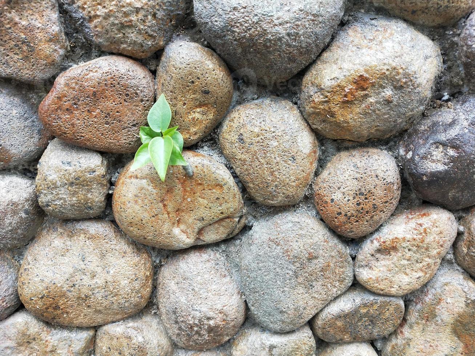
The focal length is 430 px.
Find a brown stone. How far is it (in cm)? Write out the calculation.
Position in the image: (100, 104)
Edge pixels: (41, 121), (154, 89)
Size in pixels = √((154 - 41)² + (121 - 89)²) = 117 px
True size ≈ 16.2 cm
Distance = focal length × true size / size in pixels = 430 × 16.2 / 117 = 59.5 cm
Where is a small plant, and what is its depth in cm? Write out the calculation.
Position in the image: (160, 141)
Edge pixels: (160, 96), (162, 180)
Size in pixels = √((162 - 160)² + (180 - 96)²) = 84 px
True size ≈ 11.2 cm
Distance = focal length × true size / size in pixels = 430 × 11.2 / 84 = 57.3 cm
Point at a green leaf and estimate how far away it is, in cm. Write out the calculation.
Position in the image: (161, 154)
Edge pixels: (161, 137), (161, 181)
Size in pixels = 181 - 137 = 44 px
True size ≈ 5.7 cm
Distance = focal length × true size / size in pixels = 430 × 5.7 / 44 = 55.7 cm
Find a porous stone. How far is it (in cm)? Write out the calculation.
Position in the image: (370, 80)
Edge pixels: (309, 122), (428, 39)
Size in pixels = √((428 - 309)² + (122 - 39)²) = 145 px
True size ≈ 19.9 cm
Distance = focal length × true size / size in pixels = 430 × 19.9 / 145 = 59.0 cm
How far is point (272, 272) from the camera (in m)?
0.66
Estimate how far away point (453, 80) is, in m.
0.62
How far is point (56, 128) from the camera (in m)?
0.61
